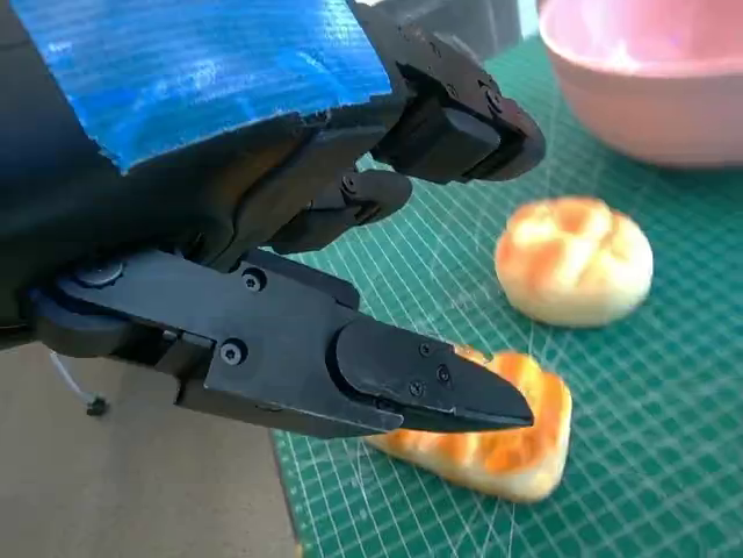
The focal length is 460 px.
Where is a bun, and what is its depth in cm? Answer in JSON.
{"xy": [574, 258], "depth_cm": 23.8}
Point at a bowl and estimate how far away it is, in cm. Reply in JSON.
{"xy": [648, 70], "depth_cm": 22.6}
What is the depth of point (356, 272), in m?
0.344
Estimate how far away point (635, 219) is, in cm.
28.9
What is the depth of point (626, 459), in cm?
20.6
